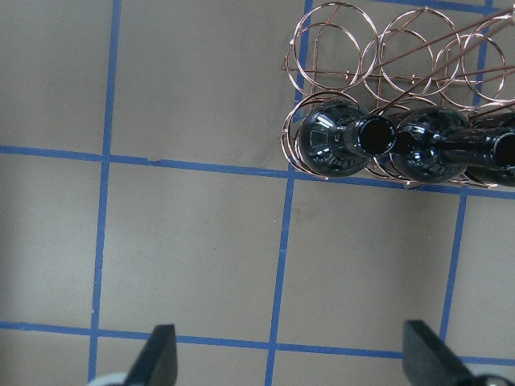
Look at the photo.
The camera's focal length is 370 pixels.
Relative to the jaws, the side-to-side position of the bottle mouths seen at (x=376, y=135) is 2.5 inches right.
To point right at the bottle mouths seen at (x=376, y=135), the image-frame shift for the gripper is up.
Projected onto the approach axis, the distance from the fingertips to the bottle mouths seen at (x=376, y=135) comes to 3.6 inches.
